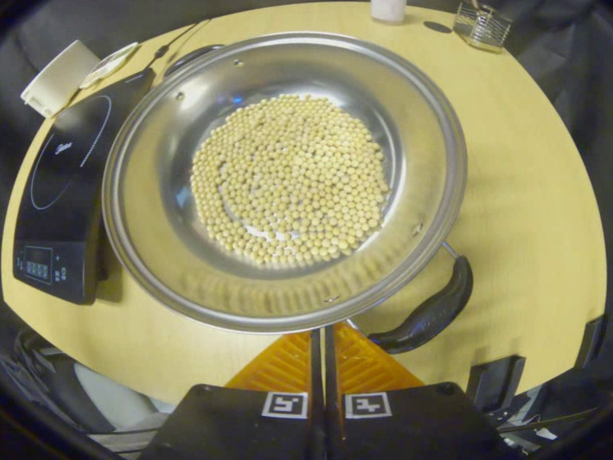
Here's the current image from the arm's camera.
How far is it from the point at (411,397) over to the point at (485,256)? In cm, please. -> Estimated: 17.4cm.
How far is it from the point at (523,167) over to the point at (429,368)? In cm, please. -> Estimated: 24.8cm.
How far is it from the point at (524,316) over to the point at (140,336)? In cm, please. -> Estimated: 36.9cm.
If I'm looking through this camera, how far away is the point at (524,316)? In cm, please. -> Its depth is about 15.8cm.
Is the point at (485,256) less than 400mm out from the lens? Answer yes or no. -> Yes
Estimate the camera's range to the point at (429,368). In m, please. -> I'd say 0.162m.
